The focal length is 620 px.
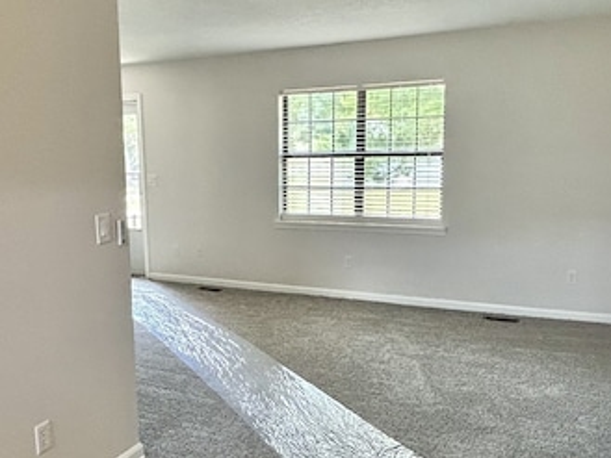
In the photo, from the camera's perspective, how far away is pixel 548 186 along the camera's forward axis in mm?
5294

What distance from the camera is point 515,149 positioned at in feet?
17.6

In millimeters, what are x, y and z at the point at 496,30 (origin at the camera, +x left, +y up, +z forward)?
(-1549, 1619, 5282)

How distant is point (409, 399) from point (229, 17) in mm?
2909

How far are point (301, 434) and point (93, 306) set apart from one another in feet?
4.29

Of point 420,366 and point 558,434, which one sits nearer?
point 558,434

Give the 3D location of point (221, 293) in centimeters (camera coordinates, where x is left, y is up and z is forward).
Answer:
(88, -68, 634)

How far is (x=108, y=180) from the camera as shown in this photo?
2.59m

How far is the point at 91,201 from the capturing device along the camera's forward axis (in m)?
2.51

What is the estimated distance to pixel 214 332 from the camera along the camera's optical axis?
4955mm

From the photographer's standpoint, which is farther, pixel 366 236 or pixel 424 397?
pixel 366 236

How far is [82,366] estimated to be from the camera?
2.49 m

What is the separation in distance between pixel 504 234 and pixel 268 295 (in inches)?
91.0

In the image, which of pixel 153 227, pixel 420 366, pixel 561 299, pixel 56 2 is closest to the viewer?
pixel 56 2

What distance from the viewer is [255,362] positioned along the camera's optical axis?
4.26 metres

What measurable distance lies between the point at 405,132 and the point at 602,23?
5.58 ft

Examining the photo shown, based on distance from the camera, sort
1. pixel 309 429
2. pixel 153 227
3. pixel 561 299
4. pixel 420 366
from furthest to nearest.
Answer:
pixel 153 227
pixel 561 299
pixel 420 366
pixel 309 429

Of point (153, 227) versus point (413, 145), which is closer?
point (413, 145)

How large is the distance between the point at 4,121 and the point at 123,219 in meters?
0.72

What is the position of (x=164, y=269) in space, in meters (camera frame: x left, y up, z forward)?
(1.65, -0.48, 7.03)

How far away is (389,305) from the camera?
5871mm

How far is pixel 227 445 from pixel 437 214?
334 cm

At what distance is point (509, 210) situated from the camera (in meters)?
5.44
